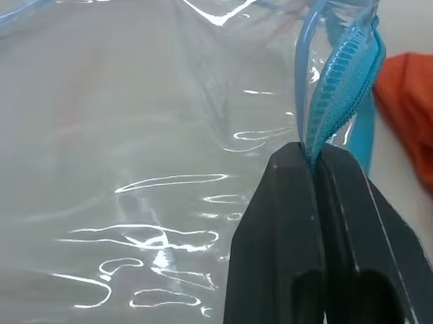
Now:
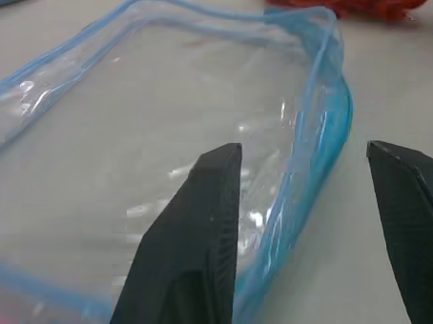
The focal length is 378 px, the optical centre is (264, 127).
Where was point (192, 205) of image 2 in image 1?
on the gripper
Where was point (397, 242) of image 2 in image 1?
on the gripper
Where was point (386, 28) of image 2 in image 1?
out of view
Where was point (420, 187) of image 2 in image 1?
on the gripper
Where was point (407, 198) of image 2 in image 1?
on the gripper
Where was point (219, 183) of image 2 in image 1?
on the gripper
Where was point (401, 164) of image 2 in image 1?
on the gripper
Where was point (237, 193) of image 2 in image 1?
on the gripper
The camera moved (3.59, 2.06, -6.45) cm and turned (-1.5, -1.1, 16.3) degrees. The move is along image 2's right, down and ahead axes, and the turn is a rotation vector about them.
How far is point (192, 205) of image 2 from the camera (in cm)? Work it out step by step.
In image 1: it moves with the camera, so can't triangulate
Depth by eye ≈ 6.9 cm
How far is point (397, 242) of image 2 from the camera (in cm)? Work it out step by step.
In image 1: it moves with the camera, so can't triangulate
Depth by eye ≈ 8.0 cm
